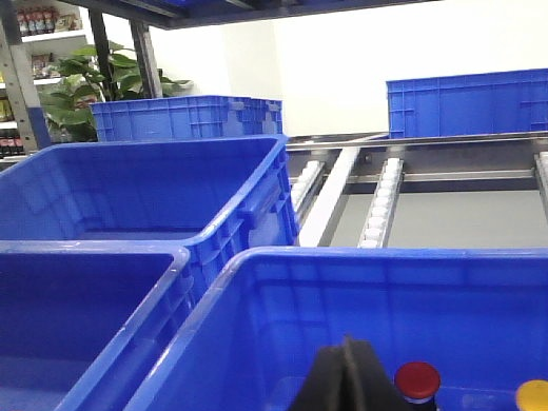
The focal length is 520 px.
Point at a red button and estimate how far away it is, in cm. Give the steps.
Location: (417, 378)
Opposite edges: (417, 361), (417, 398)
Span in the image = 398 - 361 = 37 px
True span ≈ 3.3 cm
Depth = focal length × true span / span in the image = 520 × 3.3 / 37 = 46.4 cm
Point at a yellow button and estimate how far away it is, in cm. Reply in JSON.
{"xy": [542, 400], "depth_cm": 41.0}
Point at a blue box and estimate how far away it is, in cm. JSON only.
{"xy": [497, 102], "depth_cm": 141.7}
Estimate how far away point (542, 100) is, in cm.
139.1
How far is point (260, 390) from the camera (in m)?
0.52
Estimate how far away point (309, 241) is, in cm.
79.6
